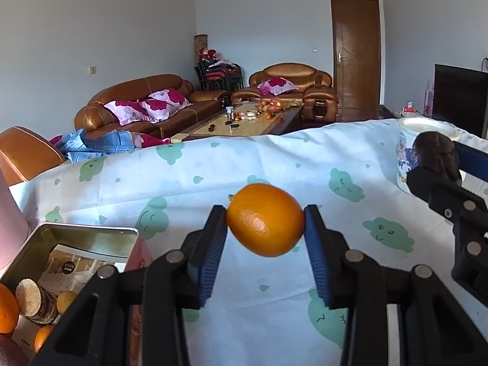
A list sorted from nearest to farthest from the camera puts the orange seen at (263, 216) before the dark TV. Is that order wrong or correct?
correct
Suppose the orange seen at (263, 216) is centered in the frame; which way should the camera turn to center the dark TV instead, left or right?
right
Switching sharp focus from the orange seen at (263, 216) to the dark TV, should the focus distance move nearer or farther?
farther
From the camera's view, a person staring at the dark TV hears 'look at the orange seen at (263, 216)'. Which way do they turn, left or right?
left
